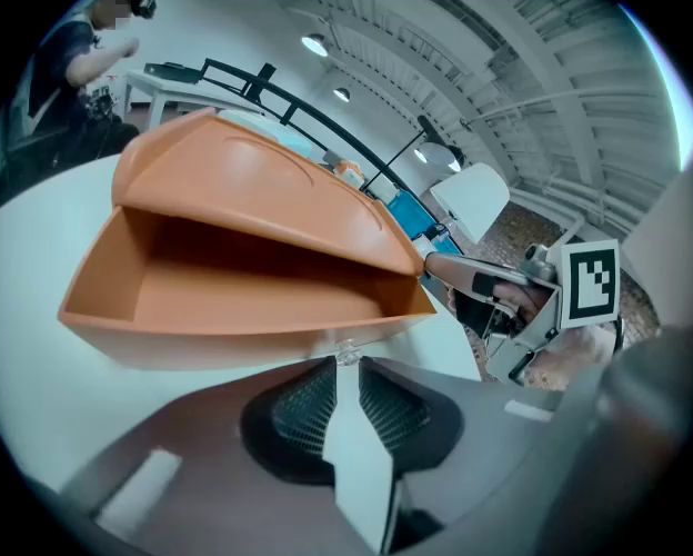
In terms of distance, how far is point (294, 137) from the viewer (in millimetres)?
187

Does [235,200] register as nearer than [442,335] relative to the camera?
Yes

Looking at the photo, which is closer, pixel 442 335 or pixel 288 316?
pixel 288 316

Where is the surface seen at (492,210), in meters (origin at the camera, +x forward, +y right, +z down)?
(0.363, 0.411, -0.188)

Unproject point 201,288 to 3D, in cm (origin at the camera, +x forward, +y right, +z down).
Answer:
(8.8, -9.3, 0.7)

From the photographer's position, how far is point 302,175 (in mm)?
126

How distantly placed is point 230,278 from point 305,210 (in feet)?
0.236

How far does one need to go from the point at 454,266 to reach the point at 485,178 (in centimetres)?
42.8

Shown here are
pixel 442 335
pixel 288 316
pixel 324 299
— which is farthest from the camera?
pixel 442 335

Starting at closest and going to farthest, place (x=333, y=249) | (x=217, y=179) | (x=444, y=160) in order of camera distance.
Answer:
(x=217, y=179), (x=333, y=249), (x=444, y=160)

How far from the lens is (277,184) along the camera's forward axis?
94 mm

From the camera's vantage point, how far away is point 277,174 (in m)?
0.100

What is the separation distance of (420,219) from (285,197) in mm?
591

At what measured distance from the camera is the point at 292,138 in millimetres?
180

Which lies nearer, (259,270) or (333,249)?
(333,249)

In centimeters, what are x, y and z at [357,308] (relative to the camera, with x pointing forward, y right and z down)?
(18.1, 1.2, 3.4)

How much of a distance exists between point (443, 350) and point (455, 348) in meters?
0.088

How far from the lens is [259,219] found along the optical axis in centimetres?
6.8

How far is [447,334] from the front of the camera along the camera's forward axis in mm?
350

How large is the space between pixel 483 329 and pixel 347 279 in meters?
0.171

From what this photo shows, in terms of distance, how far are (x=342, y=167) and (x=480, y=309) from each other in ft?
2.146

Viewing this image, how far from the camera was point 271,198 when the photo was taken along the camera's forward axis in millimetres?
82

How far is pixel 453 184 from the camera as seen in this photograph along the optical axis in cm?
38.1
